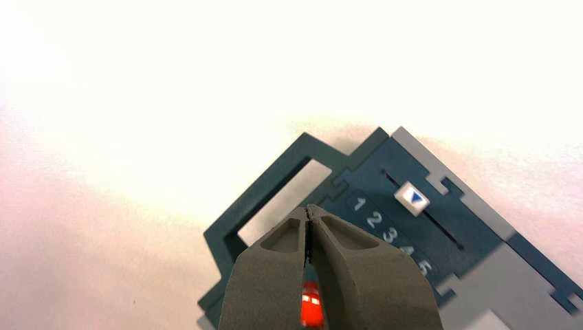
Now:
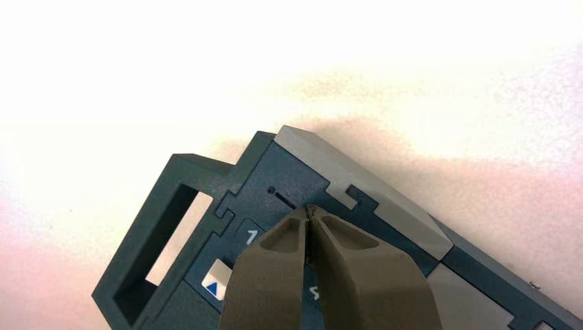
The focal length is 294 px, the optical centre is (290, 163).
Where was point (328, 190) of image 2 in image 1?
[427, 178]
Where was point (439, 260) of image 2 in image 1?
[504, 241]
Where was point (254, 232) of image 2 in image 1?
[363, 201]
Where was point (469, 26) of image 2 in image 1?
[524, 84]
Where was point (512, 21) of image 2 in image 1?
[557, 87]
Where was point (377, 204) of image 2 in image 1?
[463, 194]
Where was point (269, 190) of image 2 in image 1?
[381, 171]
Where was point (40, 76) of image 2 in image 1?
[149, 52]
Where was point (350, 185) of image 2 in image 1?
[445, 178]
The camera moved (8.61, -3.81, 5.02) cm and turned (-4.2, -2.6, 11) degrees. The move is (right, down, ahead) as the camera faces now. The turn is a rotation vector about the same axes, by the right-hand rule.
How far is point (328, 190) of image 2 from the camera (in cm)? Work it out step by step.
Match in image 1: (427, 178)
Lens distortion: small
With the camera's turn undone = (427, 178) rotated by (4.2, 2.6, -11) degrees = (442, 128)
Shift in x = 442 − 328 = 114 px
Pixels from centre = 442 − 290 = 152 px
Depth = (focal length × move right − pixels from centre × move ahead) / shift = (294 × 8.61 − 152 × 5.02) / 114 = (2531.34 − 763.04) / 114 = 1768.3 / 114 = 15.5 cm
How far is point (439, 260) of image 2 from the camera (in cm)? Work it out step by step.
Match in image 1: (504, 241)
Lens distortion: small
With the camera's turn undone = (504, 241) rotated by (4.2, 2.6, -11) degrees = (532, 177)
Shift in x = 532 − 439 = 93 px
Pixels from centre = 532 − 290 = 242 px
Depth = (focal length × move right − pixels from centre × move ahead) / shift = (294 × 8.61 − 242 × 5.02) / 93 = (2531.34 − 1214.84) / 93 = 1316.5 / 93 = 14.2 cm
